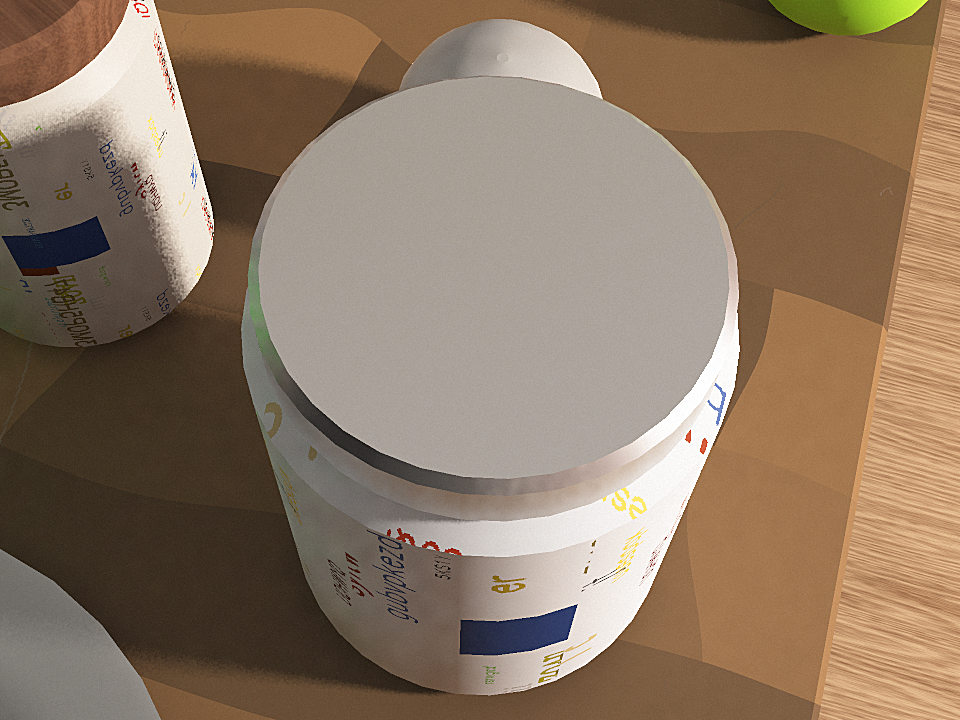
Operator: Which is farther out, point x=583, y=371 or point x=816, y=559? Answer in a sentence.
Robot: Point x=816, y=559 is further.
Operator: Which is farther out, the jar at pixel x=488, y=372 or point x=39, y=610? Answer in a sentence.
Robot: Point x=39, y=610 is further.
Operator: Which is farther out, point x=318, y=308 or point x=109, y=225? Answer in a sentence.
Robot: Point x=109, y=225 is further.
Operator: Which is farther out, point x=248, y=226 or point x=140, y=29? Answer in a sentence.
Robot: Point x=248, y=226 is further.
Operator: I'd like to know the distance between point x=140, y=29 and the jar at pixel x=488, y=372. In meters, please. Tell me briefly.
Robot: approx 0.123 meters
